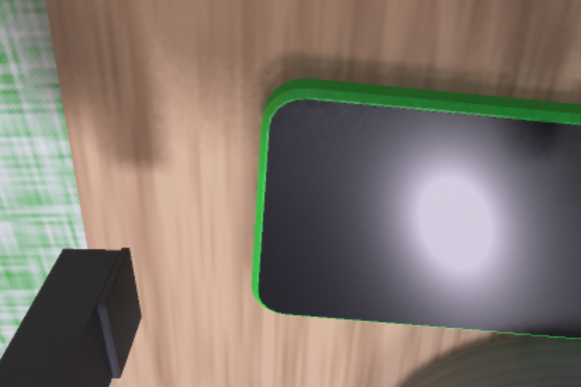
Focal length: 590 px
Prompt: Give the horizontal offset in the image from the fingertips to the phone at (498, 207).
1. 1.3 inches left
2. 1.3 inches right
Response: 2

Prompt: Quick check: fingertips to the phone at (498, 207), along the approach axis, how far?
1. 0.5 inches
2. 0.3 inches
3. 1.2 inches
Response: 3

